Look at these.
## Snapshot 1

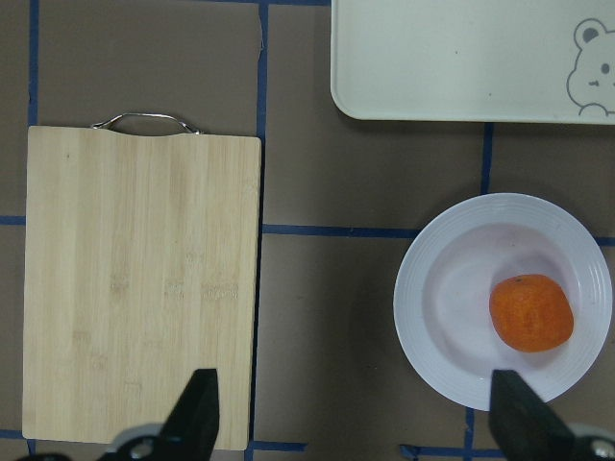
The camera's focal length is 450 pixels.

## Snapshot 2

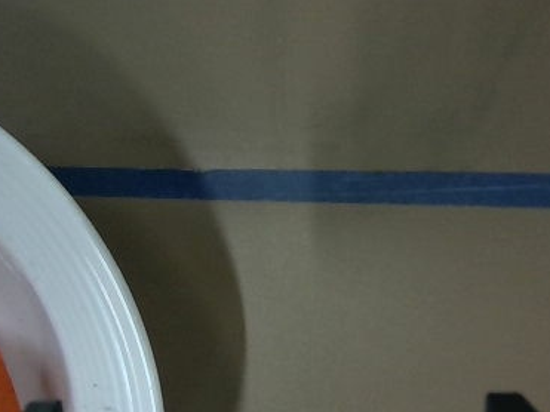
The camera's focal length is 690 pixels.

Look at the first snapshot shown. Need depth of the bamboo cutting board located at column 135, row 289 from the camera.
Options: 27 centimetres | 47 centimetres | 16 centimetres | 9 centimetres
47 centimetres

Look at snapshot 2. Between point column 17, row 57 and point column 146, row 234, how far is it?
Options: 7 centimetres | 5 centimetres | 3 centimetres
7 centimetres

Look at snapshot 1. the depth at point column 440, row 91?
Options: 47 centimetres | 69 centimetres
47 centimetres

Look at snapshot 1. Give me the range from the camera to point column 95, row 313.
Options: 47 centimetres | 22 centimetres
47 centimetres

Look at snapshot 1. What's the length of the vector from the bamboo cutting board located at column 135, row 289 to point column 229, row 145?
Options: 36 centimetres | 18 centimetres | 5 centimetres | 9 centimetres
18 centimetres

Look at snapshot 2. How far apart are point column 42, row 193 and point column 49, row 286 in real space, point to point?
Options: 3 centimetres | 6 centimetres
3 centimetres

